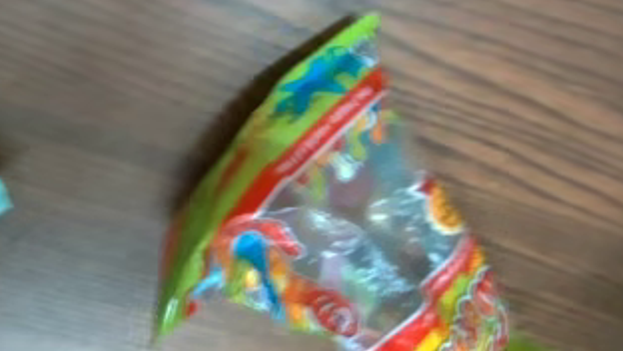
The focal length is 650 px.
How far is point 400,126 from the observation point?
0.26m

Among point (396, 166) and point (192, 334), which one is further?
point (192, 334)

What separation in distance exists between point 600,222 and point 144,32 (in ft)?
0.71

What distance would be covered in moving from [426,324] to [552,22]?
5.26 inches

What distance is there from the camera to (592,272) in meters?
0.31

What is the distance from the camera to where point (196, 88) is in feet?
0.82

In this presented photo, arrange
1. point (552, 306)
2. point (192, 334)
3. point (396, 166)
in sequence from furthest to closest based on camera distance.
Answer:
1. point (552, 306)
2. point (192, 334)
3. point (396, 166)

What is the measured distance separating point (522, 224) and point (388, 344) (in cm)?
10.5

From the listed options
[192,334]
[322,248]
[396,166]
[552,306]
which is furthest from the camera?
[552,306]

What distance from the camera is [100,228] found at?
0.25m

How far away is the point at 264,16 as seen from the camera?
0.25 meters

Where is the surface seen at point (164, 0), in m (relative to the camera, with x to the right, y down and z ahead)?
(-0.054, -0.063, 0.239)

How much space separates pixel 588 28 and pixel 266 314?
0.18 m

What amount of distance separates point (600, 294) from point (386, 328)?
0.472ft

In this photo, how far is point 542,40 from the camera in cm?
27.7

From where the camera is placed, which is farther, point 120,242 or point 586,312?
point 586,312

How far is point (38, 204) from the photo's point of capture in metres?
0.25

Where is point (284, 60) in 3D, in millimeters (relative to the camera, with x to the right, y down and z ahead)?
(-11, -43, 255)

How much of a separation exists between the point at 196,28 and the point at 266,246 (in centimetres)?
8.6

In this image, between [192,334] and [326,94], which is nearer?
[326,94]

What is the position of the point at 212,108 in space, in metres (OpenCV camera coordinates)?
(-0.039, -0.025, 0.253)

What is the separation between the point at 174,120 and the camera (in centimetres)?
25.1

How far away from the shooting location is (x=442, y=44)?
0.27 meters
